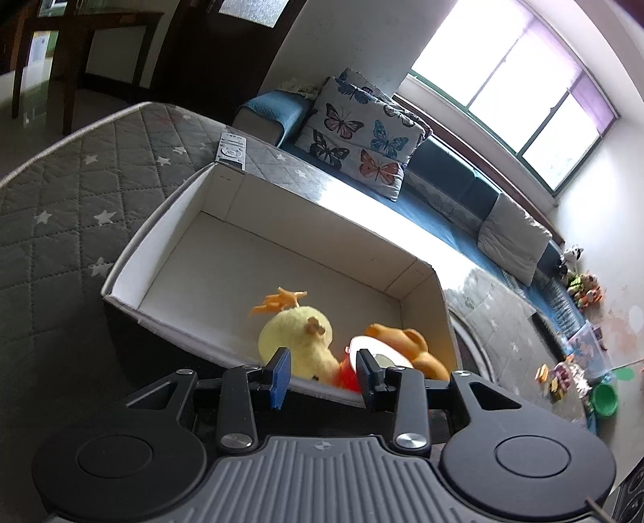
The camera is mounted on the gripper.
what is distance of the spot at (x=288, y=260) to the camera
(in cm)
32.1 centimeters.
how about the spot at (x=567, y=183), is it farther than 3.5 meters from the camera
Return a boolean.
False
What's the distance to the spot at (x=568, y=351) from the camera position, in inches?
54.6 inches.
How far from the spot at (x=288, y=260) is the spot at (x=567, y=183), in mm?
3287 millimeters.
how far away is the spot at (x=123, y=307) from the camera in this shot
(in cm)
13.5 centimeters.
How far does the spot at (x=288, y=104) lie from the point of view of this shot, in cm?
114.0 centimeters.
